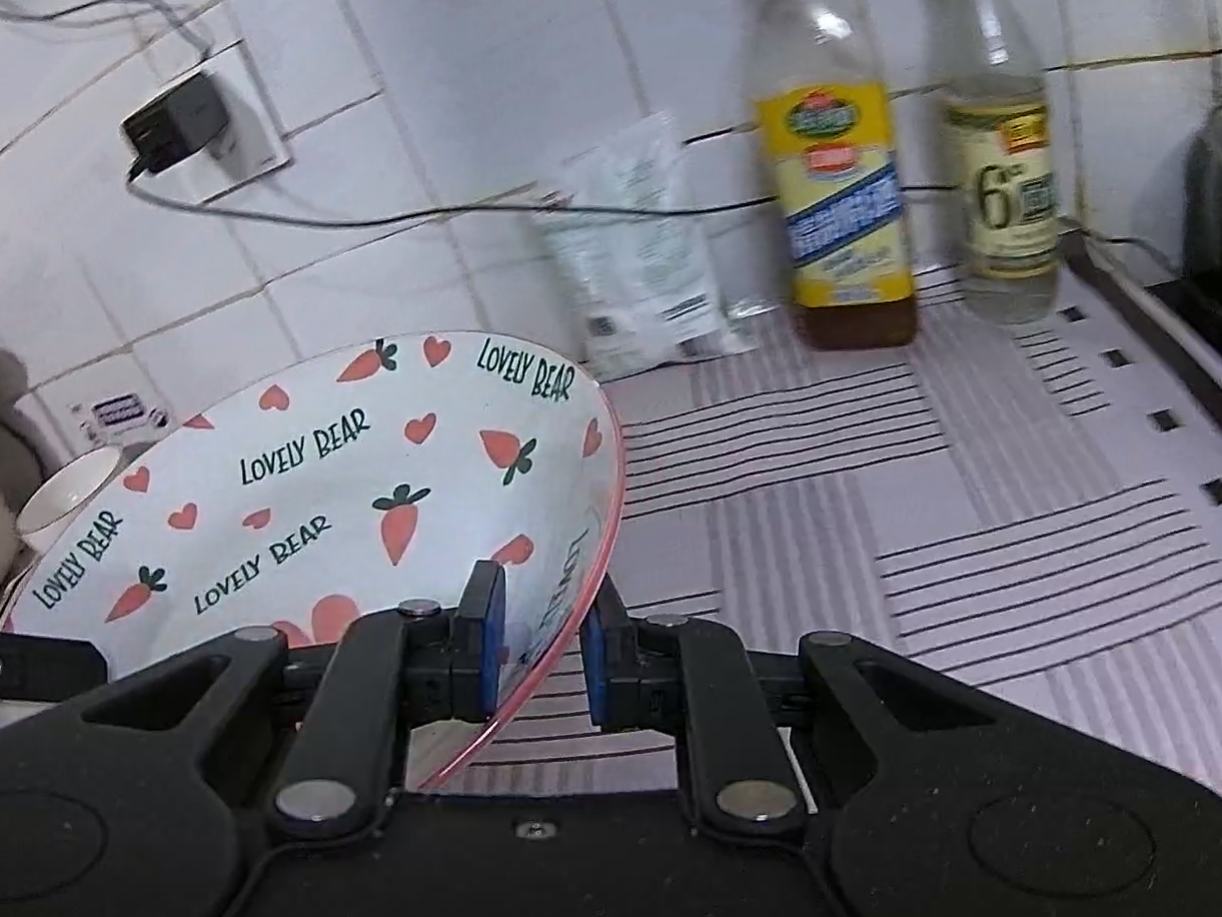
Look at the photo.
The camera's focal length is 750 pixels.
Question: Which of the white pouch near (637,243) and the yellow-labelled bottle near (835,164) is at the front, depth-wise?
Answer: The yellow-labelled bottle.

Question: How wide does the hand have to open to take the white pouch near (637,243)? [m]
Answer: It's about 0.088 m across.

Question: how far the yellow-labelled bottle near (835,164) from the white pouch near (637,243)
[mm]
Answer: Best guess: 126 mm.

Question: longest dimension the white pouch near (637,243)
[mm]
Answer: 138 mm or so.

